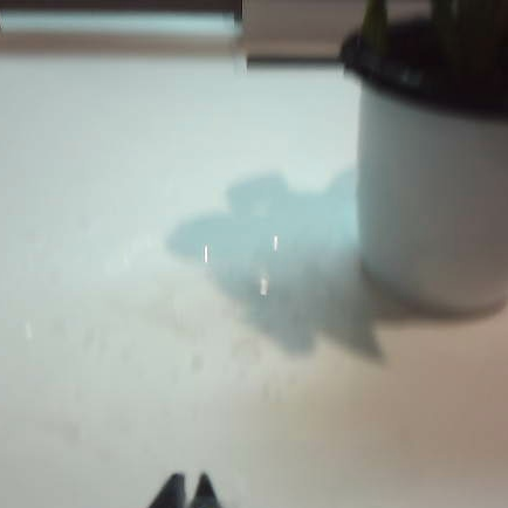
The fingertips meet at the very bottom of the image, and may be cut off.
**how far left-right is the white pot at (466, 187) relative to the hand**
My estimate is 0.102 meters right.

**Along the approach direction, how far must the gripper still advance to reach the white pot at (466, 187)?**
Something like 0.151 meters.

